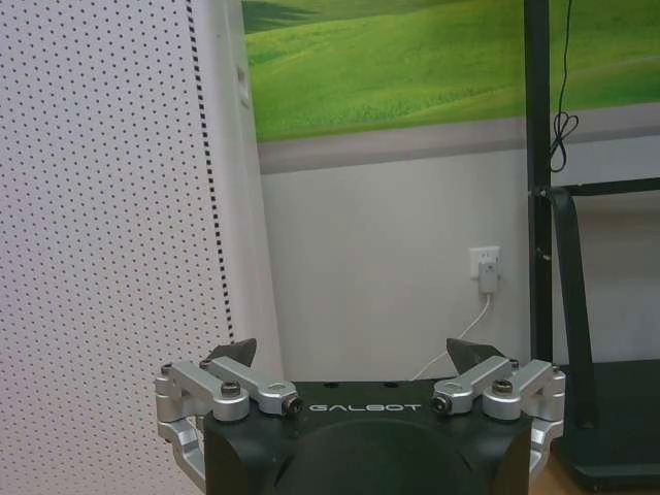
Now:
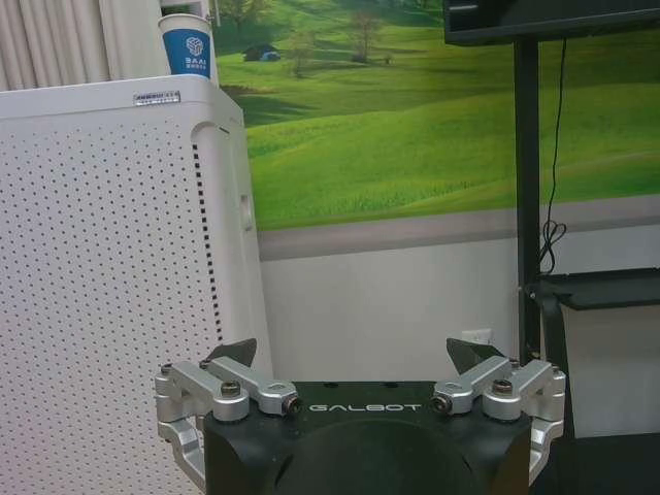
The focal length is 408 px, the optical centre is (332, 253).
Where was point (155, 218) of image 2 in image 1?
[144, 55]
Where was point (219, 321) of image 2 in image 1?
[211, 170]
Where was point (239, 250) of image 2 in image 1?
[235, 112]
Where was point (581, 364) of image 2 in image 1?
[595, 285]
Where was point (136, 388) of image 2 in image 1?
[124, 244]
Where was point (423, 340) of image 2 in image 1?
[429, 259]
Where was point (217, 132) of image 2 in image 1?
out of view
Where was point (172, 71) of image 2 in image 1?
out of view
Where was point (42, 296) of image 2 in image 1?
[27, 143]
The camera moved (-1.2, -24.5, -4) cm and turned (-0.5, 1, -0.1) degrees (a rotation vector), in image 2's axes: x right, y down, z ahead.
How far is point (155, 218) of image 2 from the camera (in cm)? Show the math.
Match in image 1: (144, 55)
Lens distortion: small
With the camera's turn undone = (144, 55) rotated by (0.5, -1, 0.1) degrees = (135, 49)
Shift in y = 49 − 218 = -169 px
Pixels from centre = 49 − 253 = -204 px
Depth = (focal length × move down − pixels from centre × move ahead) / shift = (408 × (-24.5) − (-204) × (-4)) / (-169) = (-9996 − 816) / (-169) = -10812 / (-169) = 64.0 cm
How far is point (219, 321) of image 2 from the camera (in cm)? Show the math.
Match in image 1: (211, 170)
Lens distortion: small
With the camera's turn undone = (211, 170) rotated by (0.5, -1, 0.1) degrees = (203, 166)
Shift in y = 166 − 321 = -155 px
Pixels from centre = 166 − 253 = -87 px
Depth = (focal length × move down − pixels from centre × move ahead) / shift = (408 × (-24.5) − (-87) × (-4)) / (-155) = (-9996 − 348) / (-155) = -10344 / (-155) = 66.7 cm
